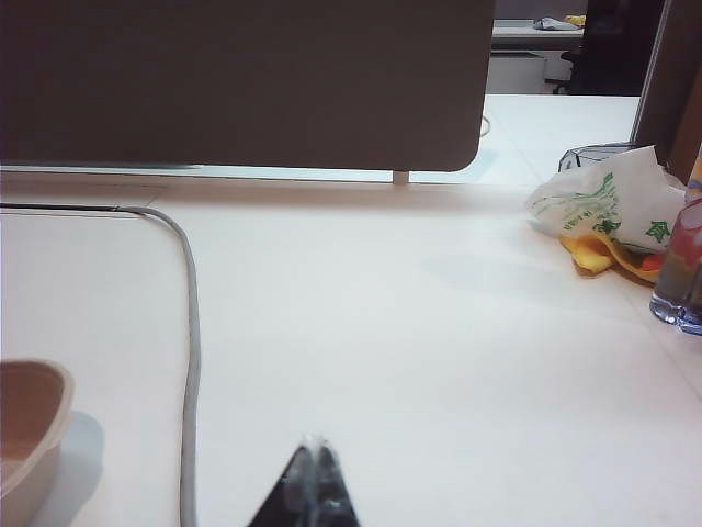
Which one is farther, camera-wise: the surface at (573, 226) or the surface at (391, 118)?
the surface at (391, 118)
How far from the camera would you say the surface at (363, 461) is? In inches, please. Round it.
11 in
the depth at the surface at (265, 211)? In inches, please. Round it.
23 in
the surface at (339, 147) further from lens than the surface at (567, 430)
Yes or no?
yes
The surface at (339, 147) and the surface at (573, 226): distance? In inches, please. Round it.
12 in
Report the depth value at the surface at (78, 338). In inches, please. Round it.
15 in
